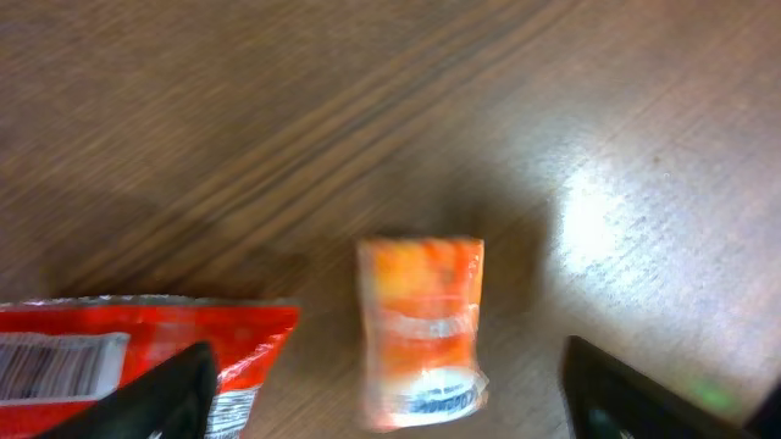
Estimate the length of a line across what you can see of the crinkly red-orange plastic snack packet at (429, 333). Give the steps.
Real size: about 4.8 cm
Edges: (366, 335), (474, 332)
Size in the image = sqrt((474 - 366)^2 + (335 - 332)^2) = 108 px
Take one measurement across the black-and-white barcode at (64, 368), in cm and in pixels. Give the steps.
Real size: about 1.9 cm
Edges: (64, 335), (64, 400)
Size in the image = 400 - 335 = 65 px
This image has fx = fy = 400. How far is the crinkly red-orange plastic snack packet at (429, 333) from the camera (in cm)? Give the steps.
Distance = focal length * real size / size in the image = 400 * 4.8 / 108 = 17.8 cm
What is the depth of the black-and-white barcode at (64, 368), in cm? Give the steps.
Distance = focal length * real size / size in the image = 400 * 1.9 / 65 = 11.7 cm
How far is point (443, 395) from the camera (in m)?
0.17
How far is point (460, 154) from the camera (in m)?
0.20
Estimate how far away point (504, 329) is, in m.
0.21
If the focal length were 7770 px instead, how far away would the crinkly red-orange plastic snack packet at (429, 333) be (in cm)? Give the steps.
Distance = focal length * real size / size in the image = 7770 * 4.8 / 108 = 345.3 cm
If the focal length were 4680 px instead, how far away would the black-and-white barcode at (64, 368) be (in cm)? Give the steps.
Distance = focal length * real size / size in the image = 4680 * 1.9 / 65 = 136.8 cm
